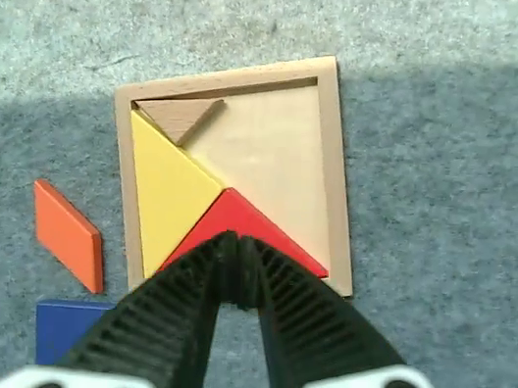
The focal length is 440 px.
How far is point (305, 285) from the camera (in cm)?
10.4
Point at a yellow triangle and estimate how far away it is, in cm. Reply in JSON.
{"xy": [176, 192], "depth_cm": 23.6}
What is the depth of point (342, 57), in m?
0.228
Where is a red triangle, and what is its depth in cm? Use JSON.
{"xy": [231, 214], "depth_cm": 23.1}
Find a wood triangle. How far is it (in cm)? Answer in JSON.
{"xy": [178, 119], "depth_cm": 23.5}
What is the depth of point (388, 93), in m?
0.223
